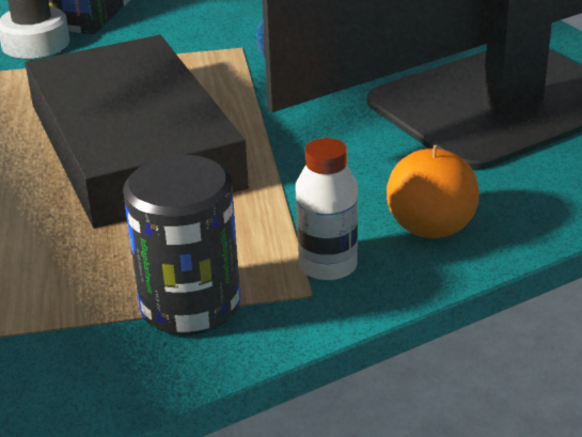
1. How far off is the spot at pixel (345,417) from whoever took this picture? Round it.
Its depth is about 67 inches.
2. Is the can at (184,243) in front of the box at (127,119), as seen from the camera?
Yes.
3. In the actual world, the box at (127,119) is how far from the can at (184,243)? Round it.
Around 10 inches, point to point.
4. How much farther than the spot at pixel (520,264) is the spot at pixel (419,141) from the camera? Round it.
Roughly 6 inches farther from the camera.
